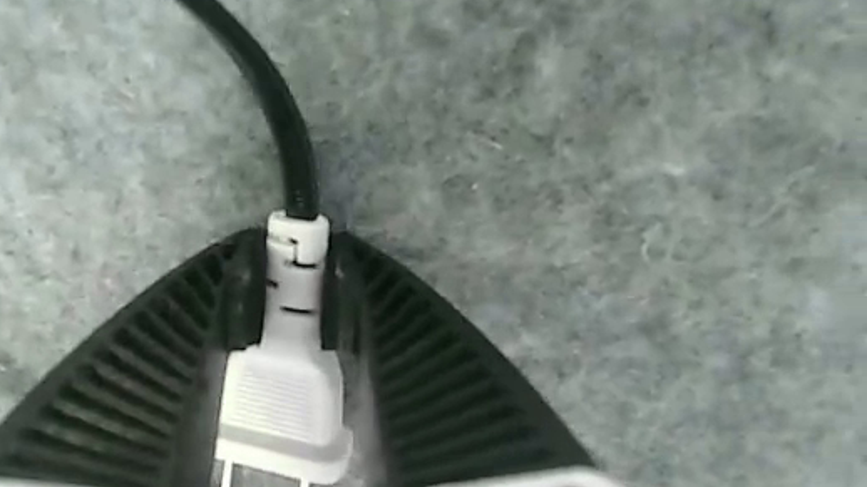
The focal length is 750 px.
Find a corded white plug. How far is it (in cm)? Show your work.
Pixel: (283, 394)
Edges: (284, 213), (284, 476)
Size in pixels = 476 - 213 = 263 px
True size ≈ 4.4 cm
Depth = focal length * true size / size in pixels = 750 * 4.4 / 263 = 12.5 cm
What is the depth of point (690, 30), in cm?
10.9
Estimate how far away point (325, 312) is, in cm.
11.7
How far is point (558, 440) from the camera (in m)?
0.084
